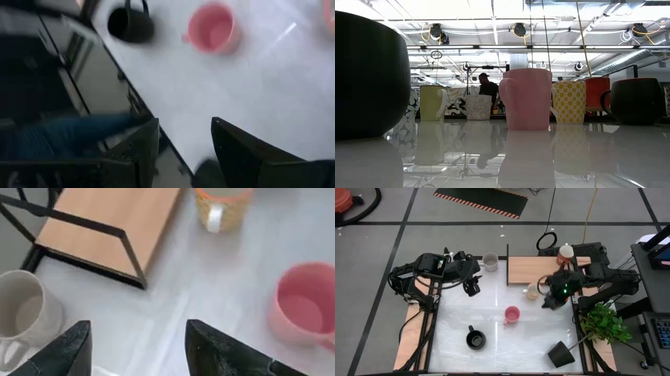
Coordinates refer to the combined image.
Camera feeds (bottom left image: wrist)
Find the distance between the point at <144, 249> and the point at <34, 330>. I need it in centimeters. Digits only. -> 19.9
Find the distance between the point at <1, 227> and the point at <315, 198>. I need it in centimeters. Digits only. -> 155.8
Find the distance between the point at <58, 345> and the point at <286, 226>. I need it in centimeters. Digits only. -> 51.0
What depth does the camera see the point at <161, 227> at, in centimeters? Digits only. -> 49.5
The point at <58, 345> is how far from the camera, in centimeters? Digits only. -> 7.9
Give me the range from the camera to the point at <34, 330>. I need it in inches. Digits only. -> 16.3
